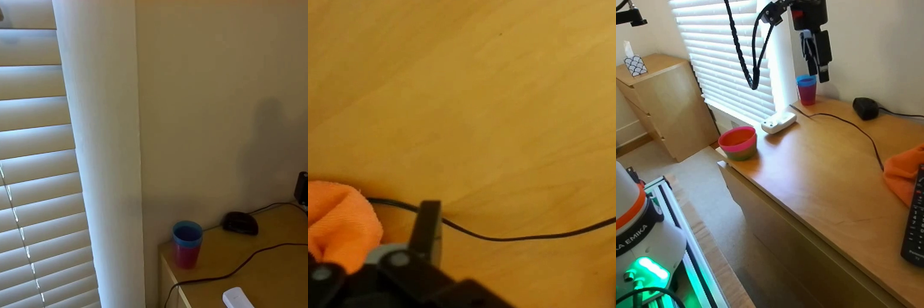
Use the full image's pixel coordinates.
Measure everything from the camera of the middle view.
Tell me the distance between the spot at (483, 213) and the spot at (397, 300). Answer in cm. 29.3
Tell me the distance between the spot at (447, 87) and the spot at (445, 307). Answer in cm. 28.6
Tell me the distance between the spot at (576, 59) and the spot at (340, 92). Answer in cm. 19.8
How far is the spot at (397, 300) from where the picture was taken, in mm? 107
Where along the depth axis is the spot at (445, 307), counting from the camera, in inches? 3.5
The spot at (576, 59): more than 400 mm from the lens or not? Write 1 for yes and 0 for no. 0
